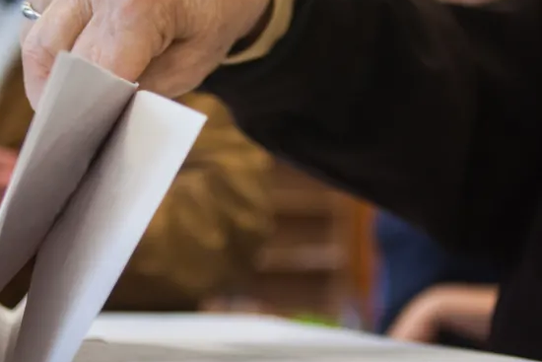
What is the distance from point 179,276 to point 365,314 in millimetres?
2483

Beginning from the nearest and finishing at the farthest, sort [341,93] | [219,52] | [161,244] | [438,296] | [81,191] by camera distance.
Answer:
[81,191]
[219,52]
[341,93]
[161,244]
[438,296]

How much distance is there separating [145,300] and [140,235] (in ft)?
2.18

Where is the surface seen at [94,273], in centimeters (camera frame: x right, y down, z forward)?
(-6, 3, 25)

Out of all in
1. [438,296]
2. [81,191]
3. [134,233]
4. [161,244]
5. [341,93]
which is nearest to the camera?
[134,233]

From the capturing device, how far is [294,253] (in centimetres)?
341

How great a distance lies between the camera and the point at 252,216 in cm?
101

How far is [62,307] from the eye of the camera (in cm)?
26

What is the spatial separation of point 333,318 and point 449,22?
110 inches

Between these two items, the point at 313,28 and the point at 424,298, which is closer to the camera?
the point at 313,28

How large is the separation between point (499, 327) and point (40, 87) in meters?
0.43

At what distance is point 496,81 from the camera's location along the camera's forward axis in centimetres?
63

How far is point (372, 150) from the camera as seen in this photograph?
1.91 ft

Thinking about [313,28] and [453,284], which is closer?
[313,28]

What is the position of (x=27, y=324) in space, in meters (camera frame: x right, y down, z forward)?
(-0.10, 0.06, 0.30)

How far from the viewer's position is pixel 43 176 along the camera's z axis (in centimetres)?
29

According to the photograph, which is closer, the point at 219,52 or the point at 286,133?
the point at 219,52

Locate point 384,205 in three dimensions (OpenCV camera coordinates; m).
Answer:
(0.10, 0.02, 0.64)

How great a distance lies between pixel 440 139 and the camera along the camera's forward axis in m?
0.60

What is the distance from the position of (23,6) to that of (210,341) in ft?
0.73

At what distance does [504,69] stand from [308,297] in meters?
2.86

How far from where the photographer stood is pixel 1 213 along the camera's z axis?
0.92ft

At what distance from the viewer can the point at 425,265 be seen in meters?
1.35
